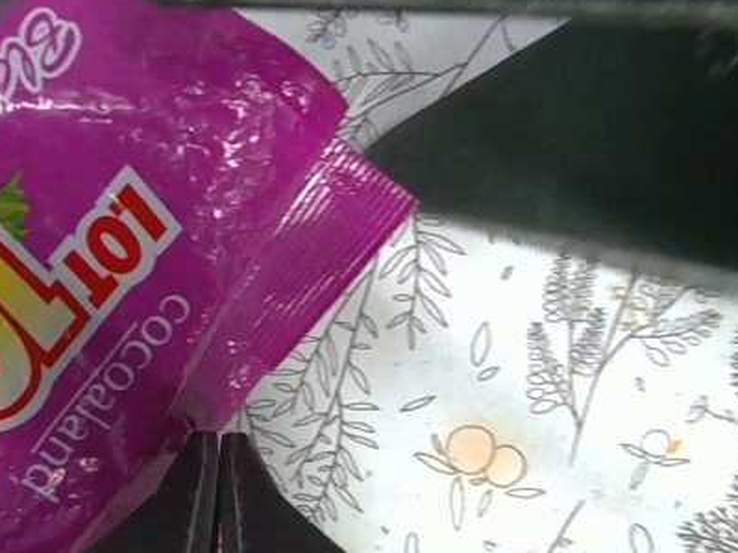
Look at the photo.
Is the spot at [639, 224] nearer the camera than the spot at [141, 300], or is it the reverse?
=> spot at [141, 300]
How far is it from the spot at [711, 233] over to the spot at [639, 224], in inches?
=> 0.5
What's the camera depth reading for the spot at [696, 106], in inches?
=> 6.1
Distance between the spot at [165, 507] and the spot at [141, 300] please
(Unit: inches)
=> 1.3
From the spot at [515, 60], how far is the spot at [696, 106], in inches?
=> 1.3
